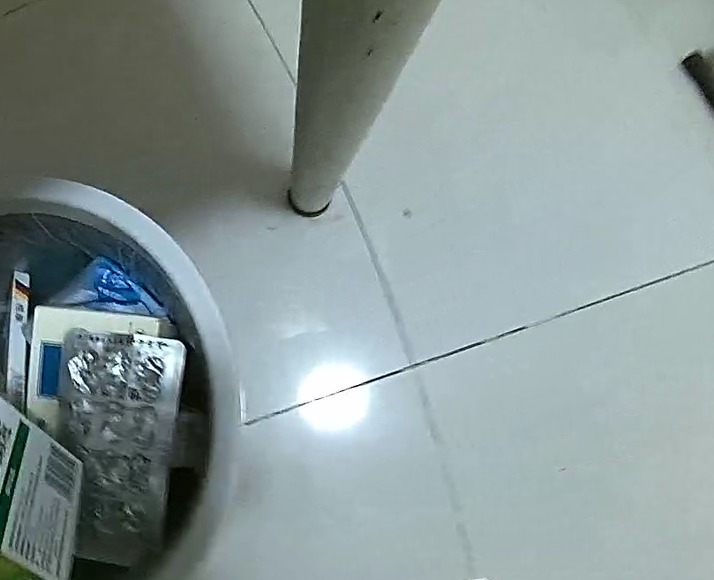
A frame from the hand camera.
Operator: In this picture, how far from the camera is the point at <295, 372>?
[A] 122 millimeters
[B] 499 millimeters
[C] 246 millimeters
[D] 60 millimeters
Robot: [B]
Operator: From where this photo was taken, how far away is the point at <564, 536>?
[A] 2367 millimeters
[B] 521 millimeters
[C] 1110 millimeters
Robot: [B]
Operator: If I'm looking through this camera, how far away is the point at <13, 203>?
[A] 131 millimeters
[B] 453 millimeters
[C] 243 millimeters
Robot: [C]
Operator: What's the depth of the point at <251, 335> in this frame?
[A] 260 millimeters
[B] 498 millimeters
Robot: [B]
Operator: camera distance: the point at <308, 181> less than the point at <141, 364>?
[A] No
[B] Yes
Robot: [A]
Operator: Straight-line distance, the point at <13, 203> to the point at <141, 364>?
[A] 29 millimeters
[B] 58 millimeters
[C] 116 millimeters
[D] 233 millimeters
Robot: [C]
